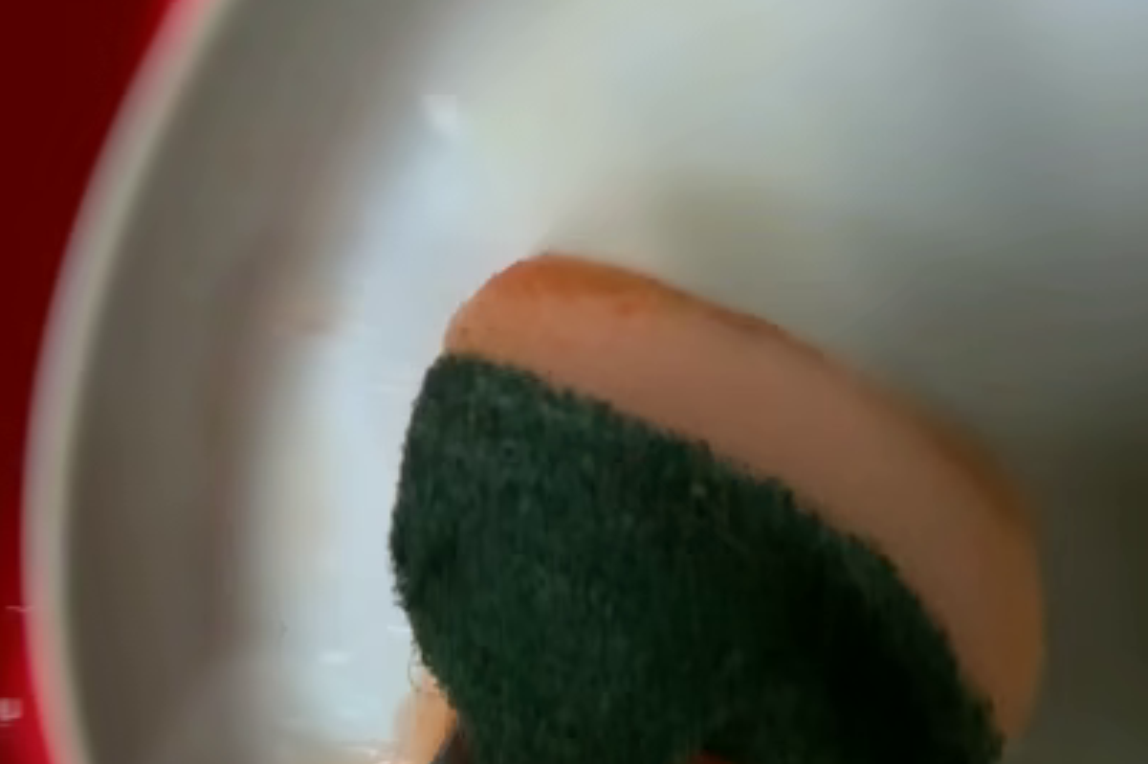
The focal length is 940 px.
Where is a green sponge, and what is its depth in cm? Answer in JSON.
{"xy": [658, 624], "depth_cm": 7.4}
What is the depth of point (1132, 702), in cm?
9.9
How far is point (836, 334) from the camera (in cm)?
8.9
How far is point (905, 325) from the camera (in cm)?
8.8
